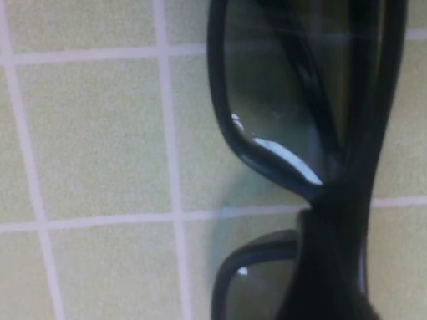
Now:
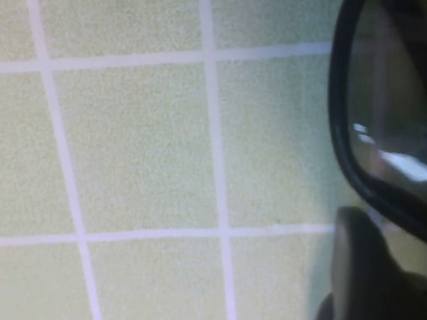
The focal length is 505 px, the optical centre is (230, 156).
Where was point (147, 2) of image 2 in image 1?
[105, 2]
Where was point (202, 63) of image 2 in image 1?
[156, 58]
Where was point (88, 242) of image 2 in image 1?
[48, 230]
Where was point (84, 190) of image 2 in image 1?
[45, 179]
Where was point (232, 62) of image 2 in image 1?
[183, 57]
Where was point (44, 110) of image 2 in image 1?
[7, 102]
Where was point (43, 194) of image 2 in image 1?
[5, 183]
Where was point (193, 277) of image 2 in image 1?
[149, 260]
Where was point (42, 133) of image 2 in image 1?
[4, 124]
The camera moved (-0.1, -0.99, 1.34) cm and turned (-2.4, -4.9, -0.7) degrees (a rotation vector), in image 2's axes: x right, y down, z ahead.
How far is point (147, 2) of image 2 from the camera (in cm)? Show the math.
Match in image 1: (105, 2)
Lens distortion: small
Without the rotation = (105, 2) rotated by (2.4, 4.9, 0.7) degrees = (151, -20)
Shift in y = -20 − 2 = -22 px
Pixels from centre = -20 − 156 = -176 px
Depth = (focal length × move down − pixels from centre × move ahead) / shift = (505 × (-0.99) − (-176) × 1.34) / (-22) = (-499.95 − (-235.84)) / (-22) = -264.11 / (-22) = 12.0 cm
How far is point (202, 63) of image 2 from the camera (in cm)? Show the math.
Match in image 1: (156, 58)
Lens distortion: small
Without the rotation = (156, 58) rotated by (2.4, 4.9, 0.7) degrees = (201, 36)
Shift in y = 36 − 63 = -27 px
Pixels from centre = 36 − 156 = -120 px
Depth = (focal length × move down − pixels from centre × move ahead) / shift = (505 × (-0.99) − (-120) × 1.34) / (-27) = (-499.95 − (-160.8)) / (-27) = -339.15 / (-27) = 12.6 cm
